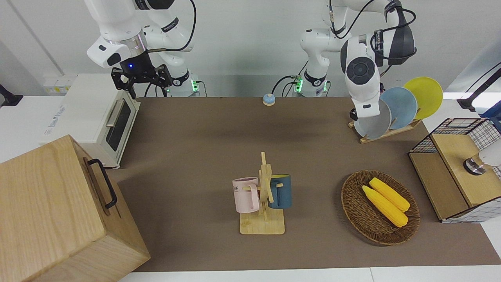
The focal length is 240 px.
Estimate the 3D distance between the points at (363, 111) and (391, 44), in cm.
20.2
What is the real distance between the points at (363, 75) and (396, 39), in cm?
12.8
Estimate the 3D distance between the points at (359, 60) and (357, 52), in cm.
3.9
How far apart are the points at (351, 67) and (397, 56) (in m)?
0.126
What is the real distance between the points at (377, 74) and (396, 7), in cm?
21.4
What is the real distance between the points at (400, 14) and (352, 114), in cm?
33.6
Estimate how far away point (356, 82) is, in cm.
64.0
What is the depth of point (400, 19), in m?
0.653
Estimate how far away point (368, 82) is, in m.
0.631
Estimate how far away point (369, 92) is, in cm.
68.0
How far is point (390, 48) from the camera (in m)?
0.637
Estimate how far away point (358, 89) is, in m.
0.657
